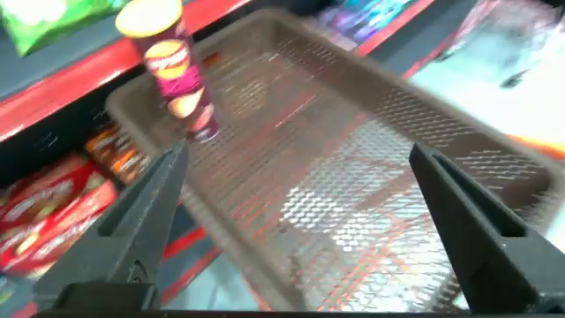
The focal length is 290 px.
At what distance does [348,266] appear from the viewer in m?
0.41

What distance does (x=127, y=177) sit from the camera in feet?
2.09

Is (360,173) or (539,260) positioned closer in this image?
(539,260)

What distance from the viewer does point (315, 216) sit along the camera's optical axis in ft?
1.45

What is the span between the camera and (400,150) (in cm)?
48.7

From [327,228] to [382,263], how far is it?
90 millimetres

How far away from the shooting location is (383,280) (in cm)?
39.7

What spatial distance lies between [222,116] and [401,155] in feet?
1.05

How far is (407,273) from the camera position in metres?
0.40

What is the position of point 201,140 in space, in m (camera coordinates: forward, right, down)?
(0.503, -0.139, -0.030)

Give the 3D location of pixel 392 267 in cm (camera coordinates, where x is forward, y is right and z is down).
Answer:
(40.4, 15.6, 15.3)

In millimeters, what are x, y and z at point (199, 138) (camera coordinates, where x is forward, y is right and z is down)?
(498, -140, -35)

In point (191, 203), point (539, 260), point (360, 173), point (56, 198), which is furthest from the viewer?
point (56, 198)

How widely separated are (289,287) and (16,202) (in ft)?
2.12

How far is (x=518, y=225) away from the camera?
7.9 centimetres

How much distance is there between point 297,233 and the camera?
0.43m

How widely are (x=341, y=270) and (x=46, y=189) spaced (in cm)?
67.2

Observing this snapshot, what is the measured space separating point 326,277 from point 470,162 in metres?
0.28

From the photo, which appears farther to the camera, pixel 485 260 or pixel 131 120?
pixel 131 120

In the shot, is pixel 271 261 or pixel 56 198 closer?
pixel 271 261

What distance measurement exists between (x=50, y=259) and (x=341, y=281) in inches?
23.92

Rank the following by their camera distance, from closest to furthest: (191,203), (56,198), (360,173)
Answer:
(191,203), (360,173), (56,198)

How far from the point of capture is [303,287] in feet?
1.30
